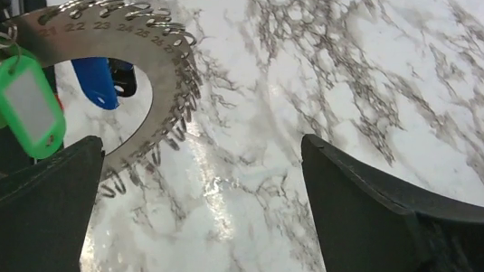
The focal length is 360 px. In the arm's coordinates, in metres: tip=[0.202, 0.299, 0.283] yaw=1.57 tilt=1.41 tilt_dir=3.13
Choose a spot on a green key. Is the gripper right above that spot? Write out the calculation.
Green key: at (19, 92)
Spot straight below the gripper: (191, 243)
Error right in the picture ~ -0.066 m
Error up in the picture ~ 0.008 m
Picture right, in the arm's axes = (cos(yaw), sin(yaw)) = (cos(1.57), sin(1.57)) = (0.001, 1.000)
Picture up, in the arm's axes = (-sin(yaw), cos(yaw)) = (-1.000, 0.001)
Move = error right * picture right + error up * picture up = -0.066 * (0.001, 1.000) + 0.008 * (-1.000, 0.001) = (-0.008, -0.066) m
Goal = tip + move = (0.202, 0.299) + (-0.008, -0.066) = (0.194, 0.233) m
Length of the move = sqrt((-0.008)**2 + (-0.066)**2) = 0.066 m
Lined up (within 0.02 m)? 0.066 >= 0.02, so no
